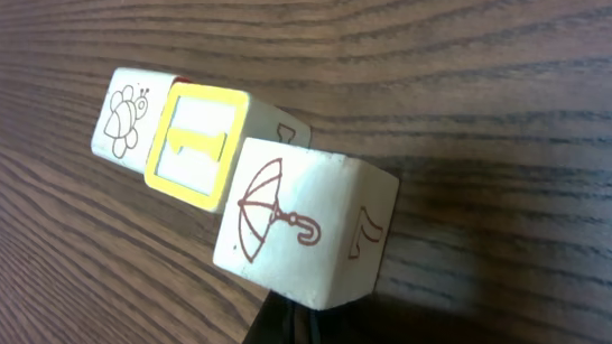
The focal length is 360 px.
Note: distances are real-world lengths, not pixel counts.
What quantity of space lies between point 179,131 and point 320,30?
0.182 ft

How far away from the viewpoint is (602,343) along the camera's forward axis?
69 mm

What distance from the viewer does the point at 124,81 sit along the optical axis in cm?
11.2

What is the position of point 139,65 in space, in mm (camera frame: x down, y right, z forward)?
(-48, -75, 164)

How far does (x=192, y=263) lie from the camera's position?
0.127 meters

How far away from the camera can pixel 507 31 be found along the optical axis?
8.8cm

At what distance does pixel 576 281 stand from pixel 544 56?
0.165 ft

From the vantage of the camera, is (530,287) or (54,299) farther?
(54,299)

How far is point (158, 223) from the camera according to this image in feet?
0.456

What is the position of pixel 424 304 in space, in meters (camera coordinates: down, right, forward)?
(0.032, 0.028, 0.087)

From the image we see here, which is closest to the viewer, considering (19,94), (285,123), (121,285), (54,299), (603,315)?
(603,315)

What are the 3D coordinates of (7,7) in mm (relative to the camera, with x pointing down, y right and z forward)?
(-119, -215, 261)

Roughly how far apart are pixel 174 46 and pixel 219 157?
0.090 metres

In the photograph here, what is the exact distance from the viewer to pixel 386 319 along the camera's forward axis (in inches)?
3.57

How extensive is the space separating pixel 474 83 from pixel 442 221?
1.39 inches

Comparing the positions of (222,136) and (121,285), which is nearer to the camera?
(222,136)

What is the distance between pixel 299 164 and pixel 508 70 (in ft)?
0.184

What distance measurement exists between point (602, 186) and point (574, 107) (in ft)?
0.059

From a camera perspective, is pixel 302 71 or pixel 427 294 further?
pixel 302 71

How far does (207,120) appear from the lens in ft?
0.300

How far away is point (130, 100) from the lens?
109mm

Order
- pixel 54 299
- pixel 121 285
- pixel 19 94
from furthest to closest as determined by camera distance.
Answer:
1. pixel 19 94
2. pixel 54 299
3. pixel 121 285

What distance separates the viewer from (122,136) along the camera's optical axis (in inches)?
4.25
